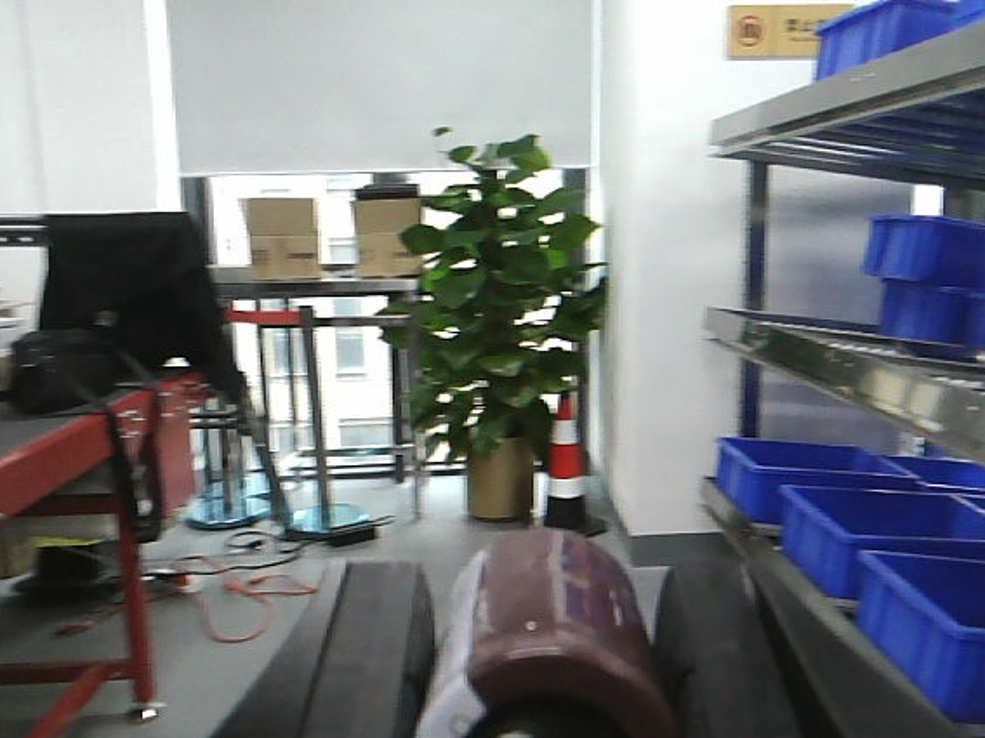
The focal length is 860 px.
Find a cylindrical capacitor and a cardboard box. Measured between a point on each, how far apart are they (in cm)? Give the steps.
Cylindrical capacitor: at (546, 730), depth ≈ 8.8 cm
Cardboard box: at (278, 256), depth ≈ 287.3 cm
Offset in the image plane ≈ 100.3 cm
Depth offset = 287.3 - 8.8 = 278.5 cm
Total distance = √(offset in the image plane² + depth offset²) = √(100.3² + 278.5²) = 296.0 cm
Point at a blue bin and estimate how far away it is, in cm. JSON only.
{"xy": [923, 629], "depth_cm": 145.1}
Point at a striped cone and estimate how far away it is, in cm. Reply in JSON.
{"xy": [565, 513], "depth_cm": 287.3}
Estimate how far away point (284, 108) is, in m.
3.00
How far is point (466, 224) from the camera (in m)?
2.91
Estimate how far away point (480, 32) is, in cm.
298.5
